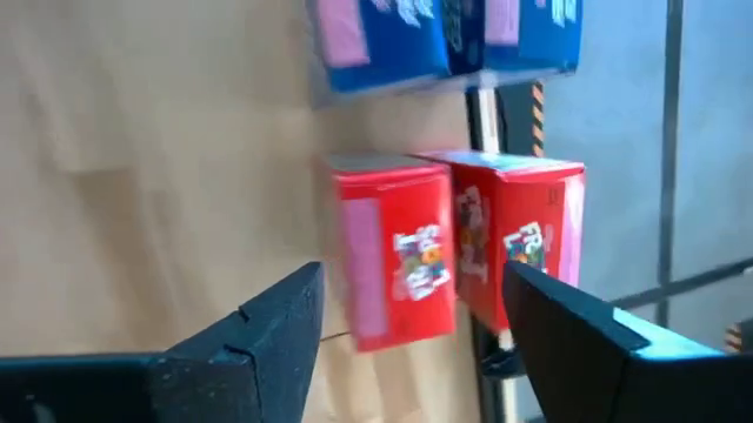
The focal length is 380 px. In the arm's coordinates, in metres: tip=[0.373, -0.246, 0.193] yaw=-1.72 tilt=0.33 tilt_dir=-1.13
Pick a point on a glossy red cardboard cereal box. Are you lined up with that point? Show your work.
Glossy red cardboard cereal box: at (393, 188)
Where the gripper would land: (387, 246)
Error right in the image ≈ 0.003 m
Error up in the image ≈ 0.022 m
Image right, in the arm's axes = (cos(yaw), sin(yaw)) = (cos(-1.72), sin(-1.72)) = (-0.149, -0.989)
Image up, in the arm's axes = (-sin(yaw), cos(yaw)) = (0.989, -0.149)
Move = error right × image right + error up × image up = 0.003 × (-0.149, -0.989) + 0.022 × (0.989, -0.149) = (0.021, -0.006) m
New position = tip + move = (0.373, -0.246) + (0.021, -0.006) = (0.394, -0.252) m
Length of the move = √(0.021² + (-0.006)²) = 0.022 m
Lined up (within 0.02 m)? 0.022 ≥ 0.02, so no
